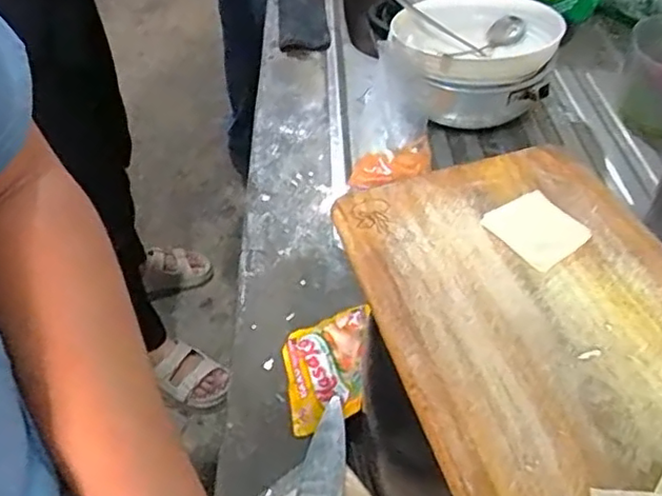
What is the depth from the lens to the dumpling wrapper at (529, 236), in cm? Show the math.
Edges: (480, 221), (591, 237)
Actual size across the view ≈ 7.0 cm
Size in pixels = √((591 − 480)² + (237 − 221)²) = 112 px
Focal length ≈ 620 px
Distance from the camera = focal length × actual size / size in pixels = 620 × 7.0 / 112 = 38.8 cm
